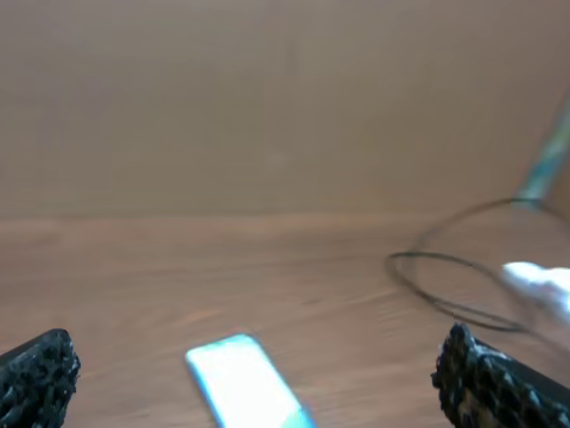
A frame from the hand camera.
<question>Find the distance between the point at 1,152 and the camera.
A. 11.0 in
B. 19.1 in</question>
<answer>B</answer>
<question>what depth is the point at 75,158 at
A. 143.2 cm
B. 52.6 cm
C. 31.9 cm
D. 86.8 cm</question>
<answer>B</answer>
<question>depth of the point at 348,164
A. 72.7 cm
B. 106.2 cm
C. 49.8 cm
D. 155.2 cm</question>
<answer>A</answer>
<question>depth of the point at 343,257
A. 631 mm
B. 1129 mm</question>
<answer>A</answer>
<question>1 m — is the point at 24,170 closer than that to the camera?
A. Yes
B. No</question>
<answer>A</answer>
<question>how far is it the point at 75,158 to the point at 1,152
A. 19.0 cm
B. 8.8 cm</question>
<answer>B</answer>
